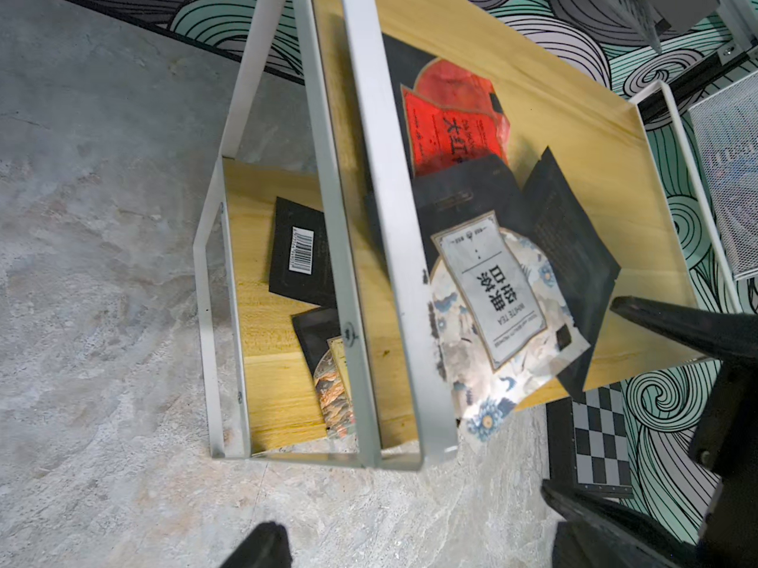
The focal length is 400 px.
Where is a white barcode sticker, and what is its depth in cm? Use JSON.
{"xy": [302, 236], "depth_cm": 30.6}
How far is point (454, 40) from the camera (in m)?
0.19
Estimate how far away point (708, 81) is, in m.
0.69
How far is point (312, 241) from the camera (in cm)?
31.0
